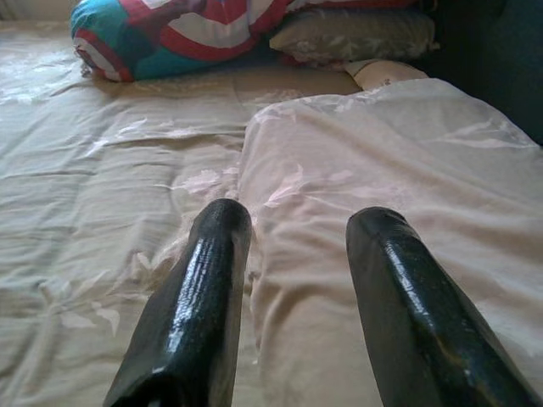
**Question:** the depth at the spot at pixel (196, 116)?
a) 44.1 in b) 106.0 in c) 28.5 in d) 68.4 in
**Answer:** c)

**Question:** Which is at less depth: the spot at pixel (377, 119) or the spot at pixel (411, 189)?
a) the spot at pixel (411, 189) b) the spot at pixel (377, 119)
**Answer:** a)

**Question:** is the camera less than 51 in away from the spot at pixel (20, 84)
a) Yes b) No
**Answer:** a)

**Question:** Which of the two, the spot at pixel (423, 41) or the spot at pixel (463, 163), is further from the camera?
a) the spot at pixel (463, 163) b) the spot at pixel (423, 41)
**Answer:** b)

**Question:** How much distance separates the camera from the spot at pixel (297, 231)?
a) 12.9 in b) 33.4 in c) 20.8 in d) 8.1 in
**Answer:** a)

